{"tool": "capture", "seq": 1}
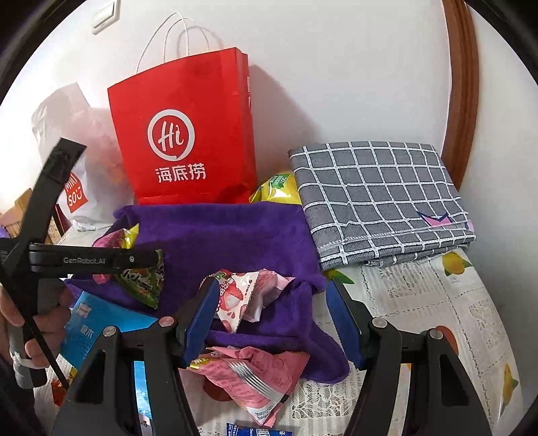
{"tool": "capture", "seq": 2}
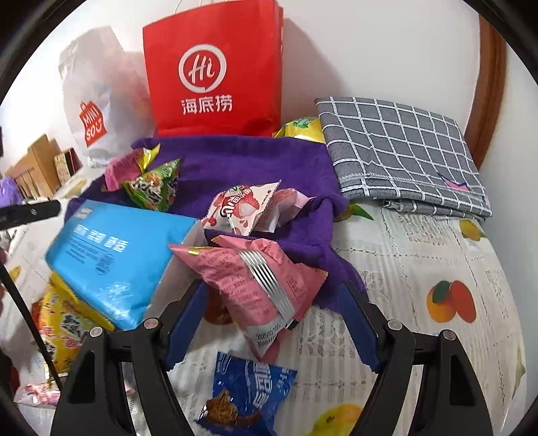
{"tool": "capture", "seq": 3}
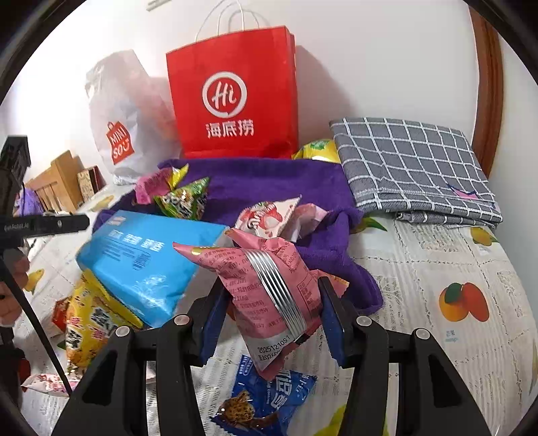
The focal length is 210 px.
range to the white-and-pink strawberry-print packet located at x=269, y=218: 207 mm
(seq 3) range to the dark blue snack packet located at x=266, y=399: 92 mm
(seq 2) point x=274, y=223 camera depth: 181 mm
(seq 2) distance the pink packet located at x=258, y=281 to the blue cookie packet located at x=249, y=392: 75 mm
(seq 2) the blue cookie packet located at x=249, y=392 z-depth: 98 mm
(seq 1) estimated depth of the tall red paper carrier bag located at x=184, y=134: 259 mm
